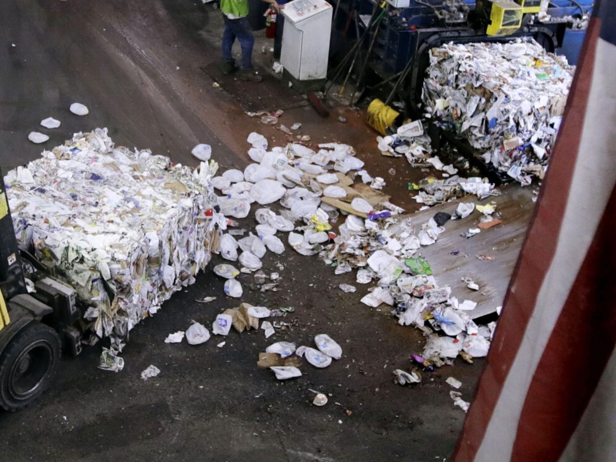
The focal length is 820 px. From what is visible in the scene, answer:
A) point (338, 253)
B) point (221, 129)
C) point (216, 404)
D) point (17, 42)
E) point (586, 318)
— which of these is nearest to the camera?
point (586, 318)

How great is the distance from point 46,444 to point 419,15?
6.31m

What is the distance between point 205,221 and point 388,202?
6.95 feet

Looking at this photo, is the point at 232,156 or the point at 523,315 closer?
the point at 523,315

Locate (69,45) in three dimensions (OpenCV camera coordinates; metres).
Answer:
(-3.36, -2.61, 11.09)

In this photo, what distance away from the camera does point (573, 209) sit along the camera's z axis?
2155 mm

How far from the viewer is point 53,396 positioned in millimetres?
5873

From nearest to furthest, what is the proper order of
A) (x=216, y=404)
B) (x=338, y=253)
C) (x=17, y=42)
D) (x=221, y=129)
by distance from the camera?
1. (x=216, y=404)
2. (x=338, y=253)
3. (x=221, y=129)
4. (x=17, y=42)

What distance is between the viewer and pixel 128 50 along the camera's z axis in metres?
11.1

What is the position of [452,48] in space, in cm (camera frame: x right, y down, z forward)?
(155, -198, 881)

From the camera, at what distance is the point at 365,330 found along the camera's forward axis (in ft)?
22.0

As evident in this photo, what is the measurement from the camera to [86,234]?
6.14 metres

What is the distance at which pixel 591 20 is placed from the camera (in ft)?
6.89

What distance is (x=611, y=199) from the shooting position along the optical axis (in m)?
2.10

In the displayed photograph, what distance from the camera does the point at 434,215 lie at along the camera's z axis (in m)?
8.00

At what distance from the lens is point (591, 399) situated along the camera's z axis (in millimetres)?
2266

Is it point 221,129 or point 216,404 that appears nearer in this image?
point 216,404

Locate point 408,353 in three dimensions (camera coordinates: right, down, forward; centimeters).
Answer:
(76, 93, 652)

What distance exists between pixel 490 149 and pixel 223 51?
3.94 meters

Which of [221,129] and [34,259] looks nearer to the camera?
[34,259]

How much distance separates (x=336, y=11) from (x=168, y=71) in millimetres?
2357

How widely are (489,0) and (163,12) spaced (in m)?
5.36

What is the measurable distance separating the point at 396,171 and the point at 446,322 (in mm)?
2479
